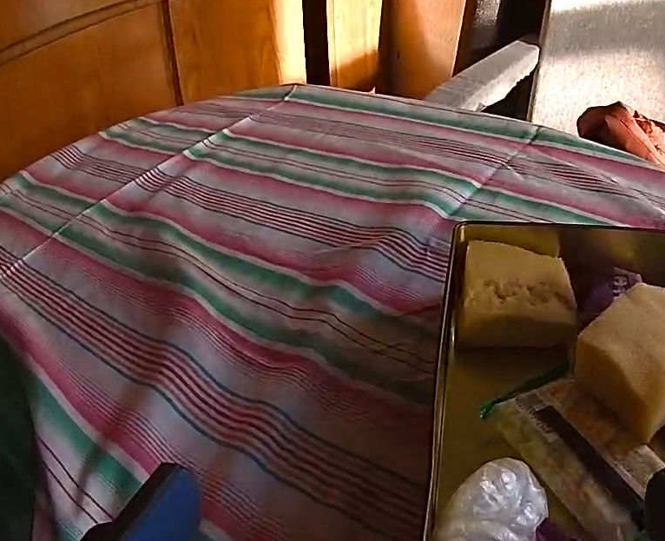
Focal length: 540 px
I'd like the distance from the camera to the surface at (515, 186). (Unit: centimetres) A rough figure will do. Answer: 45 centimetres
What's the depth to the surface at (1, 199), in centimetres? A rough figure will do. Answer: 56 centimetres
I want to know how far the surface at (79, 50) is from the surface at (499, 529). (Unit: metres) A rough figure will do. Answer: 0.79 metres
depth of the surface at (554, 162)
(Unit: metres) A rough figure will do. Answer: 0.48 metres
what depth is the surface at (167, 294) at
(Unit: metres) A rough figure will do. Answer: 0.36 metres
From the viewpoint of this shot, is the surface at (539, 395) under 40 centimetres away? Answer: yes
